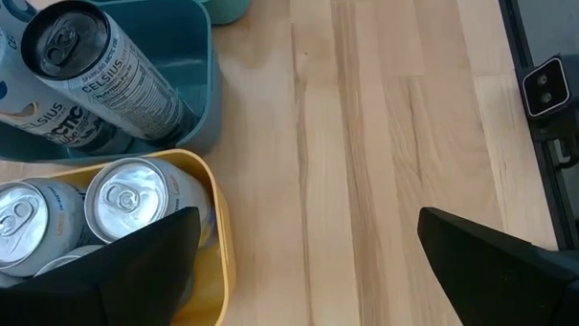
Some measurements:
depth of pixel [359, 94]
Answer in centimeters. 32.9 cm
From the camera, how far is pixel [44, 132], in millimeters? 243 mm
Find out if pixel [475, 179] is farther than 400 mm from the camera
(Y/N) N
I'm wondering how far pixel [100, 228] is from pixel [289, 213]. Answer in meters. 0.164 m
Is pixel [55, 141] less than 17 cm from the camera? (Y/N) N
